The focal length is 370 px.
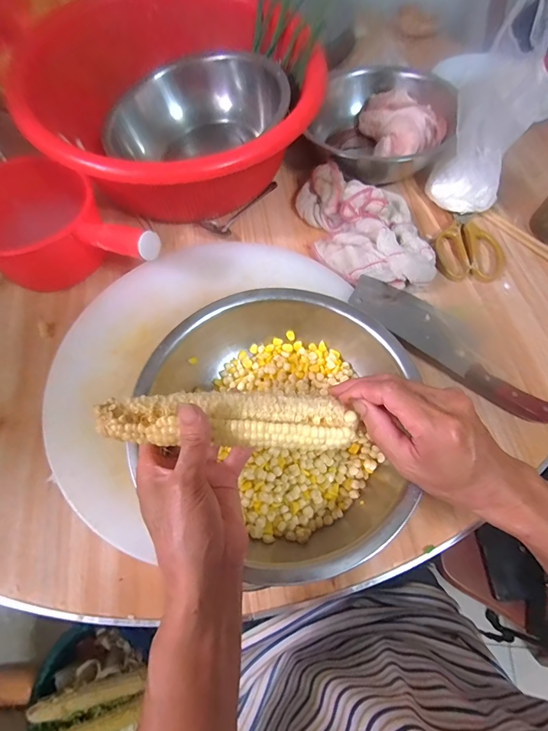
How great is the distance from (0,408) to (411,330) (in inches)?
21.11

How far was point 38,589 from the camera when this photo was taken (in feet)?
1.252

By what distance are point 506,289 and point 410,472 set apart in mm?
395

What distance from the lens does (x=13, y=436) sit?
0.448 meters

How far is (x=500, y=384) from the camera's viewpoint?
17.40 inches

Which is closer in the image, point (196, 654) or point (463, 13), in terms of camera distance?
point (196, 654)

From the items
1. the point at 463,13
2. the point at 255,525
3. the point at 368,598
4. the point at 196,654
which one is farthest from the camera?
the point at 463,13

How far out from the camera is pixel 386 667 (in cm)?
32.8

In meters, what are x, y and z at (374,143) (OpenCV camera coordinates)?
(0.186, -0.412, 0.679)

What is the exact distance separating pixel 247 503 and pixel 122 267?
1.329ft

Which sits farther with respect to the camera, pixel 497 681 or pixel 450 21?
pixel 450 21

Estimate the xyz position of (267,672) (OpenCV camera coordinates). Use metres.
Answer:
(-0.008, 0.346, 0.413)

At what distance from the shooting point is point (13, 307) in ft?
1.761

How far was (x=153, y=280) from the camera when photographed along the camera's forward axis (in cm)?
50.4

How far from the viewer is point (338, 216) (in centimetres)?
56.0

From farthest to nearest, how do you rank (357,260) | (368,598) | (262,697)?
1. (357,260)
2. (368,598)
3. (262,697)

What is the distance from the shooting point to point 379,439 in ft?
0.935

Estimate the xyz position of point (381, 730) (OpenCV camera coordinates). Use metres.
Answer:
(0.075, 0.254, 0.255)

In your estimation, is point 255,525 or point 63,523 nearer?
point 255,525

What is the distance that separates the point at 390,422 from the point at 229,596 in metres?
0.172

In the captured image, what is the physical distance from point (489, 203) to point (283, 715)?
708 mm

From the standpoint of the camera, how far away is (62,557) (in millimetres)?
395

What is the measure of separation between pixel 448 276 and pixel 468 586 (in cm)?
54.0
